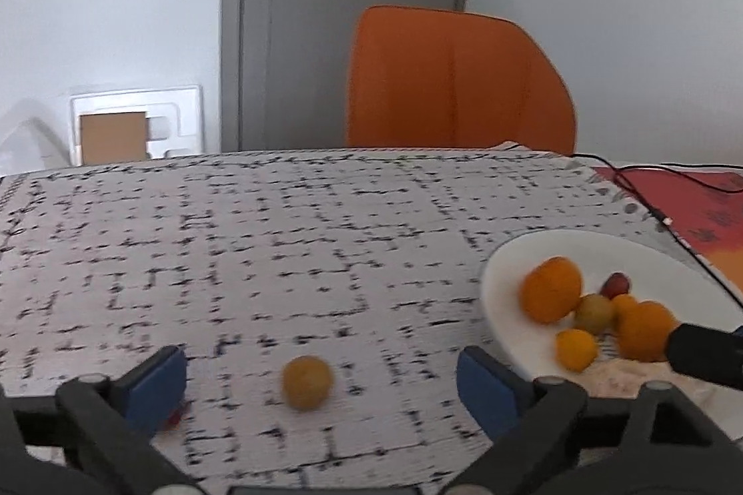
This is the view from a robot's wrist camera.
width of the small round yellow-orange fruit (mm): 25
